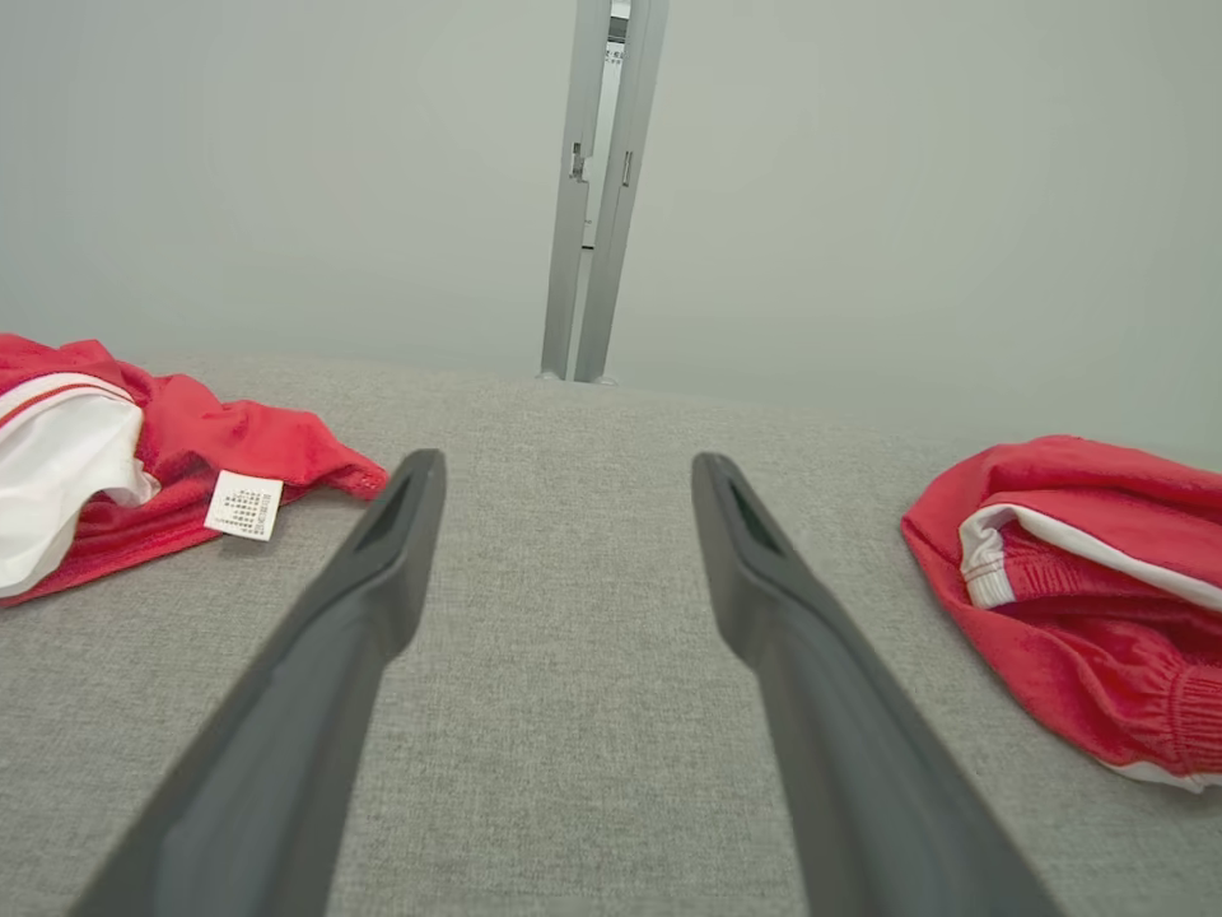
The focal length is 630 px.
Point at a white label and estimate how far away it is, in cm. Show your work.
Location: (243, 504)
Endpoints: (212, 498), (276, 512)
Span in pixels = sqrt((276 - 212)^2 + (512 - 498)^2) = 66 px
Physical span ≈ 2.7 cm
Depth = focal length * physical span / span in pixels = 630 * 2.7 / 66 = 25.8 cm
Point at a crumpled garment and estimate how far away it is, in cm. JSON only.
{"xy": [15, 460], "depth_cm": 26.6}
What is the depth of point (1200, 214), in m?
0.69
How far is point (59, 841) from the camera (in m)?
0.17
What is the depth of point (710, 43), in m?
0.60
